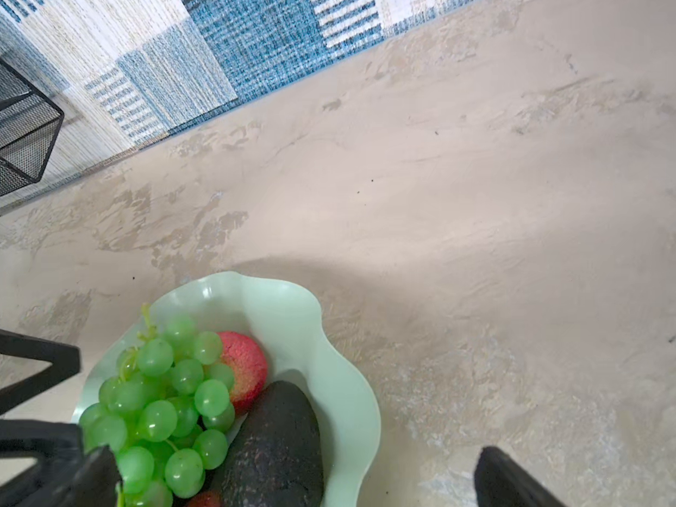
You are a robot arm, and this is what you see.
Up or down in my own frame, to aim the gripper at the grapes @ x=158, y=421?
Down.

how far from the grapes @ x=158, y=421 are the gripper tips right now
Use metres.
Approximately 0.135 metres.

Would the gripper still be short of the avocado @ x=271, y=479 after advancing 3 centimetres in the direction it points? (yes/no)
Yes.

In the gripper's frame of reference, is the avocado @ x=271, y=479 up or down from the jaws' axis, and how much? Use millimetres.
Down 90 millimetres.

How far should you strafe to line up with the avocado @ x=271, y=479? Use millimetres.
Left 11 millimetres.

